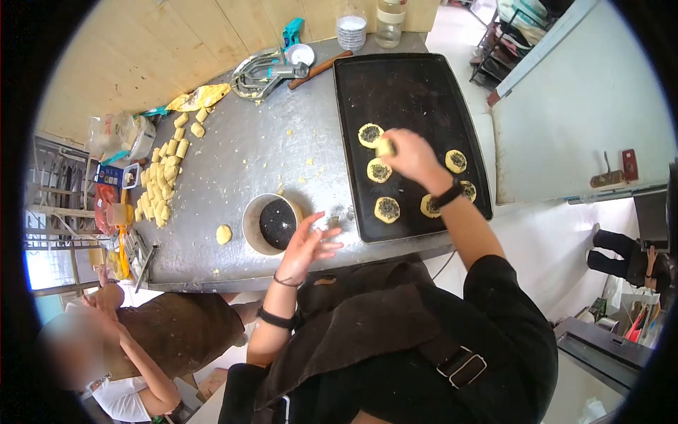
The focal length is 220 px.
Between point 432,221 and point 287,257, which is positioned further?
point 432,221

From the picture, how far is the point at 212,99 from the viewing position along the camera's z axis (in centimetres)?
60.5

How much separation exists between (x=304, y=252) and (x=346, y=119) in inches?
16.32

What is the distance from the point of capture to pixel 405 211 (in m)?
0.576

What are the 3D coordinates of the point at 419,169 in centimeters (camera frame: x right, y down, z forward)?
(11.9, -7.9, 38.4)

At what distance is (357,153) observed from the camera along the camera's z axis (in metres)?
0.587

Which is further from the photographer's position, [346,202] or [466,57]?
[466,57]

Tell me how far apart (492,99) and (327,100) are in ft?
4.893

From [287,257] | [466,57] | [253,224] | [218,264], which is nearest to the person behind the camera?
[287,257]

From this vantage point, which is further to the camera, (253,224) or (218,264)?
(218,264)

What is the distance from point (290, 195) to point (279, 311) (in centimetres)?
33.4

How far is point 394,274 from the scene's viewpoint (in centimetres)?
43.2

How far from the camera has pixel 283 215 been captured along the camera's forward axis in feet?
1.909

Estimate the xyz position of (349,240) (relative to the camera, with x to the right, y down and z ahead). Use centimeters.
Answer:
(-1.3, 7.7, 59.0)

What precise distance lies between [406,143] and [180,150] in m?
0.790

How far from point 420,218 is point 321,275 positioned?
0.298m

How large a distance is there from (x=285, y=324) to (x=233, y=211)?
0.405 metres

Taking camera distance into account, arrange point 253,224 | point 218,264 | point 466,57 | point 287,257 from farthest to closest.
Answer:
point 466,57, point 218,264, point 253,224, point 287,257

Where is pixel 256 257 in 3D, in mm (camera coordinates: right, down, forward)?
(-295, 138, 603)

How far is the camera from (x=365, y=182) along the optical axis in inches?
23.12

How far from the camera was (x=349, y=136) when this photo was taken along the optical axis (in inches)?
23.32

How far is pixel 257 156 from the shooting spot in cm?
60.9

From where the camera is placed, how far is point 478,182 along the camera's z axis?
0.572 meters
